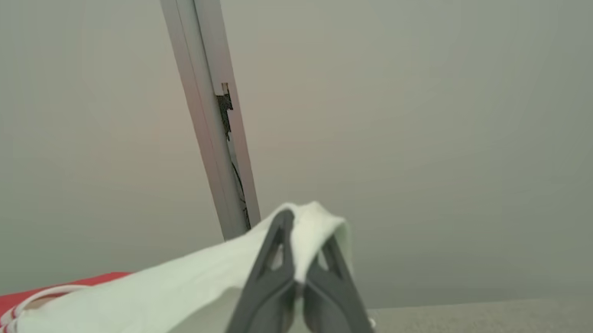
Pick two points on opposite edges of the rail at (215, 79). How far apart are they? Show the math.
Real size ≈ 6.7 cm
Edges: (183, 86), (234, 75)
Apparent size = √((234 − 183)² + (86 − 75)²) = 52 px
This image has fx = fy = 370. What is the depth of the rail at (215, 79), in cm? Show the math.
Distance from the camera = focal length × real size ÷ apparent size = 370 × 6.7 ÷ 52 = 47.7 cm
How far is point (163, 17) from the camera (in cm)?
43.9
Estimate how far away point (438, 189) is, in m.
0.511
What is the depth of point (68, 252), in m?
0.596
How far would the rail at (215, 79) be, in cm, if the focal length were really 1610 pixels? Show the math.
Distance from the camera = focal length × real size ÷ apparent size = 1610 × 6.7 ÷ 52 = 207.4 cm
